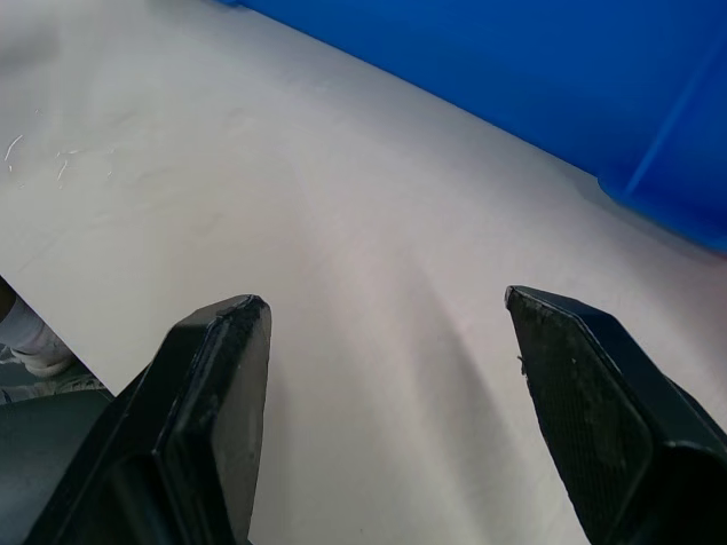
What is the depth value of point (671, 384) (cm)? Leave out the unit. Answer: 6.0
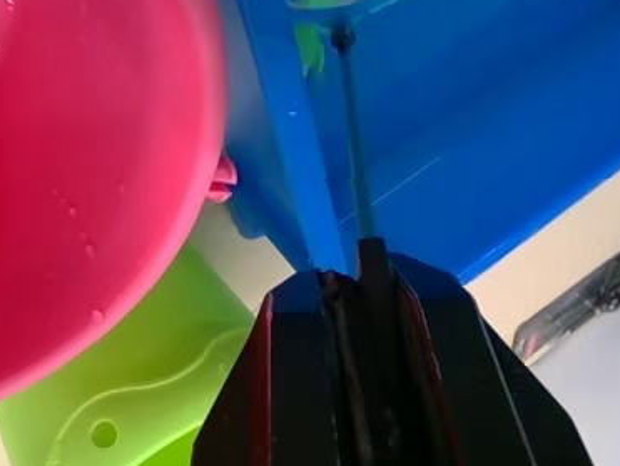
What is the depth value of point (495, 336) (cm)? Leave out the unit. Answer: 7.2
